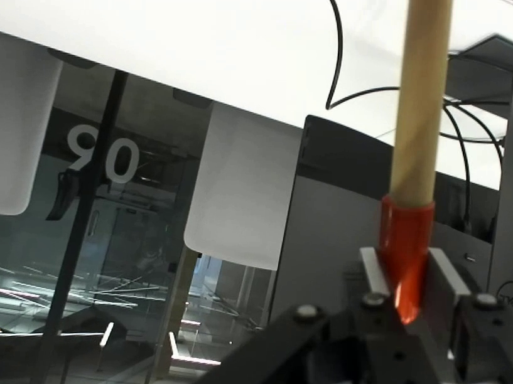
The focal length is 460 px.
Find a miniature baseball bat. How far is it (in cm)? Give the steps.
Location: (417, 144)
Endpoints: (392, 158), (435, 162)
Span in the image = √((435 − 392)² + (162 − 158)²) = 43 px
Physical span ≈ 1.5 cm
Distance from the camera = focal length × physical span ÷ span in the image = 460 × 1.5 ÷ 43 = 16.0 cm
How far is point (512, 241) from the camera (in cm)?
62.5
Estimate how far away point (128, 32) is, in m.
0.823
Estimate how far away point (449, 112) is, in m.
0.839
